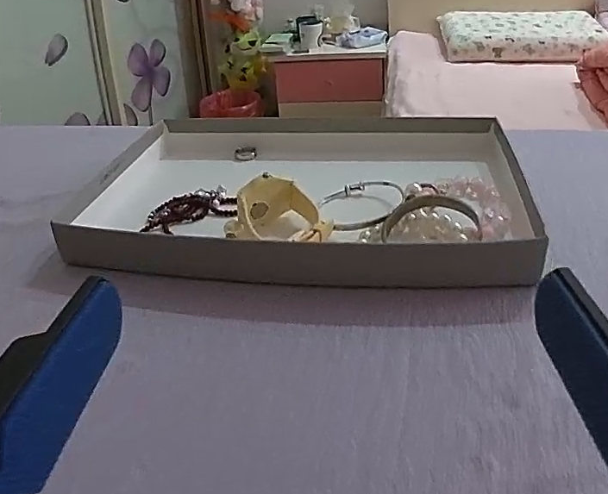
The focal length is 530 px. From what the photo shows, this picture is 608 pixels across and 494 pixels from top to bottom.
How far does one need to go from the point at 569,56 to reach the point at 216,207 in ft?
5.558

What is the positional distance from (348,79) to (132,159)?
1666 mm

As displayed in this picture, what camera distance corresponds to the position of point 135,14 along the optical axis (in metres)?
1.727

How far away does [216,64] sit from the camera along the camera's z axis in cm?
242.1

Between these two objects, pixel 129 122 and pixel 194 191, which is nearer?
pixel 194 191

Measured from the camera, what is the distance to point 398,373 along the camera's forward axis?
263mm

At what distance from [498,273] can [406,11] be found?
2049 millimetres

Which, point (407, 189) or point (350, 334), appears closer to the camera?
point (350, 334)

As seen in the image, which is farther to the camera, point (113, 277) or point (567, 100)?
point (567, 100)

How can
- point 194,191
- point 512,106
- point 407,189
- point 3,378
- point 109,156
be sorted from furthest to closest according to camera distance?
point 512,106
point 109,156
point 194,191
point 407,189
point 3,378

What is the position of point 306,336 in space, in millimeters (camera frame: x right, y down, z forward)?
(1, 50, 292)

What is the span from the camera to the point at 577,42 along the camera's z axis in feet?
5.259

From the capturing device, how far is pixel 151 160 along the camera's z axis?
1.607 feet

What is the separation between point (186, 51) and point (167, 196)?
6.529 feet

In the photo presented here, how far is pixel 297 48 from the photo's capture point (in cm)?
203.6

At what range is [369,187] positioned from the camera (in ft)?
1.402

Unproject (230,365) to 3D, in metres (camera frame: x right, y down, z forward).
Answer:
(-0.039, 0.064, 0.278)

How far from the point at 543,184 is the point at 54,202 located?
1.398 feet

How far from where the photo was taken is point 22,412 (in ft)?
0.241

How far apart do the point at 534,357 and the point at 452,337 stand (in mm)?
46

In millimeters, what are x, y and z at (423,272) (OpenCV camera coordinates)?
(69, 16, 305)

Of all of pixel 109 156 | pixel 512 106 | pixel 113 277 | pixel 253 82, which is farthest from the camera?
pixel 253 82

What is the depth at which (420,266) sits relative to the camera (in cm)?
30.3
